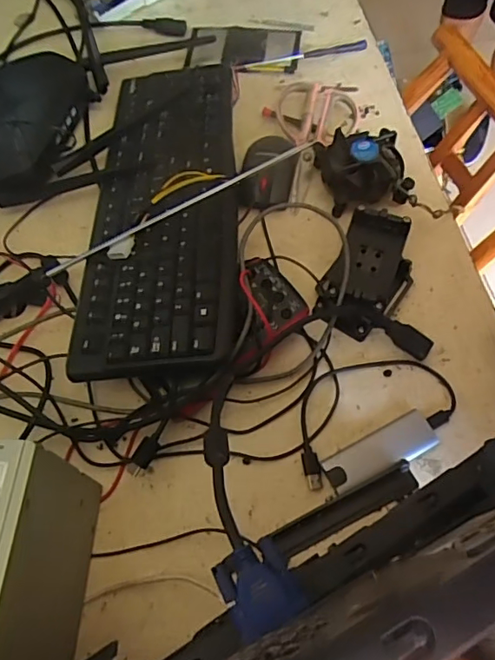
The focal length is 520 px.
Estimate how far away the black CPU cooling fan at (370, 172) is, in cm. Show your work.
Opposite edges: (321, 180), (413, 180)
True span: about 10.3 cm
Span in the image = 413 - 321 = 92 px
Distance from the camera = focal length * true span / span in the image = 520 * 10.3 / 92 = 58.2 cm
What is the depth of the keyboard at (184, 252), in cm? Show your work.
Opposite edges: (154, 72), (154, 372)
True span: about 30.9 cm
Span in the image = 372 - 72 = 300 px
Distance from the camera = focal length * true span / span in the image = 520 * 30.9 / 300 = 53.6 cm
